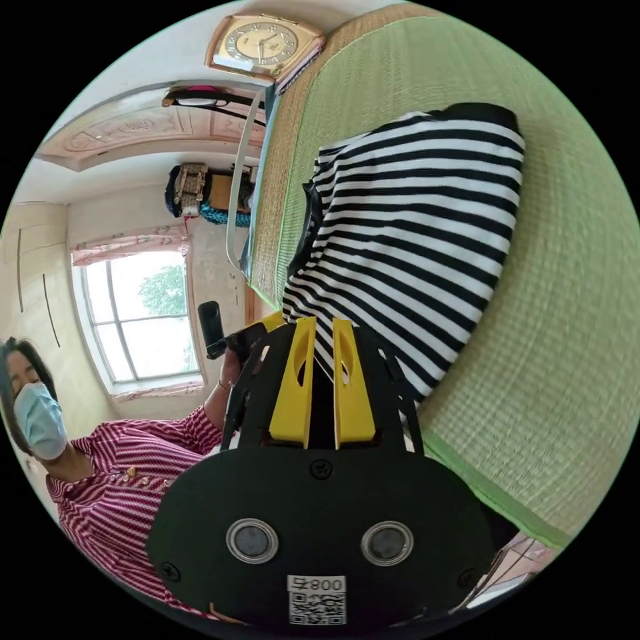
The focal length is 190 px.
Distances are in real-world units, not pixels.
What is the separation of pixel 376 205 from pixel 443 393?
16.8 centimetres

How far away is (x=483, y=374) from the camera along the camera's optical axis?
0.296 ft

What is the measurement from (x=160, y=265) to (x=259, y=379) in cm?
274.7

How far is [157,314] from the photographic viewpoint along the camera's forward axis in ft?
6.751

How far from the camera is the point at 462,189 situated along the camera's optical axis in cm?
8.4

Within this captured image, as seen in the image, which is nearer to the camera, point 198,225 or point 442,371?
point 442,371

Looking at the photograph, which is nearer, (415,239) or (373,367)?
(373,367)

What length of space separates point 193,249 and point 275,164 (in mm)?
2108

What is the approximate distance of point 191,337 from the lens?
244.3 centimetres

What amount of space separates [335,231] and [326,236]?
14 mm

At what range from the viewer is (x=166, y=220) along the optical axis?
1.509 m

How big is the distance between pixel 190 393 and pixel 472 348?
11.254ft

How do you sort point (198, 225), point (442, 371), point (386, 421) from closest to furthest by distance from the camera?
point (386, 421)
point (442, 371)
point (198, 225)

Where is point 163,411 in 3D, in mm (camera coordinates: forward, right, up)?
(2294, -2622, -1412)

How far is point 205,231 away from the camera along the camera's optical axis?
1847mm

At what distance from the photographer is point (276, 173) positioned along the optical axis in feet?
1.259

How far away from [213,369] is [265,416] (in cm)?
326.5

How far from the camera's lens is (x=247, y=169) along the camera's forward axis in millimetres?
1231

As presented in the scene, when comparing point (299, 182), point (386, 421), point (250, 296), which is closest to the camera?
point (386, 421)

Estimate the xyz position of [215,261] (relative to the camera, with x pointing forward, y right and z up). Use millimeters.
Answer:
(2090, -1329, 837)

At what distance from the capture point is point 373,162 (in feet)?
0.449

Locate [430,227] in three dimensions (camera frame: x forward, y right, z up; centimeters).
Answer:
(11.2, 8.1, 7.3)

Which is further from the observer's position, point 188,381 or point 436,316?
point 188,381
